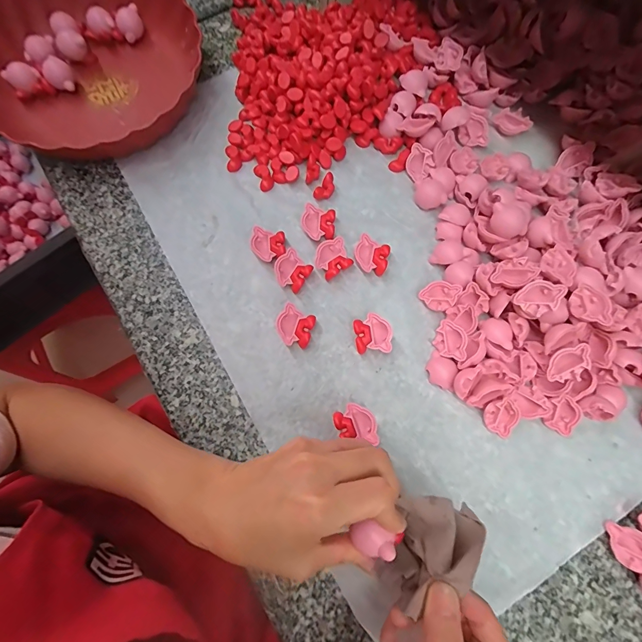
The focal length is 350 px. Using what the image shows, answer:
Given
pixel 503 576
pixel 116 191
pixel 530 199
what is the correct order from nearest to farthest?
pixel 503 576
pixel 530 199
pixel 116 191

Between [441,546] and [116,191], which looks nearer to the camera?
[441,546]

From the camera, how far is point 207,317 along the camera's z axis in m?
0.332

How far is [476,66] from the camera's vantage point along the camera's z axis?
1.185 ft

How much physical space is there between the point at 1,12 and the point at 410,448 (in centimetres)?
62.4

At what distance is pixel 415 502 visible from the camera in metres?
0.236

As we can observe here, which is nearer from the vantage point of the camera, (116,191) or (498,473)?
(498,473)

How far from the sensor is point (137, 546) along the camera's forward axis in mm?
314

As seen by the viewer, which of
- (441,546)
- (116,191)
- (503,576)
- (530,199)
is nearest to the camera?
(441,546)

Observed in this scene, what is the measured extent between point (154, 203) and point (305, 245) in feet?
0.553

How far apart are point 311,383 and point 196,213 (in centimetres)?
21.5

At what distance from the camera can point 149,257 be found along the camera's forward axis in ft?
1.149

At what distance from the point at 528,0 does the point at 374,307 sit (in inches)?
13.93

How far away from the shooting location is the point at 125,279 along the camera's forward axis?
345mm

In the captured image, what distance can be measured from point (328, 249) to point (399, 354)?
12.1 cm

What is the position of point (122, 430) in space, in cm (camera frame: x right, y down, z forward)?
(-14.2, 7.8, 24.8)

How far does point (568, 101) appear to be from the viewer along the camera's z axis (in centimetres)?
36.5

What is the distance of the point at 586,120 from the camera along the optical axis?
1.181 feet

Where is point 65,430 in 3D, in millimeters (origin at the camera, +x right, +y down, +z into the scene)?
(-186, 80, 252)

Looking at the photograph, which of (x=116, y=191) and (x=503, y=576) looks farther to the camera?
(x=116, y=191)

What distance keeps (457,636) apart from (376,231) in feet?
1.032

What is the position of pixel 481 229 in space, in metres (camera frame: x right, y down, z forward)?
(0.155, -0.089, 0.335)

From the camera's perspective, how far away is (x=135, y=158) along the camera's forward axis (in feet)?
1.252
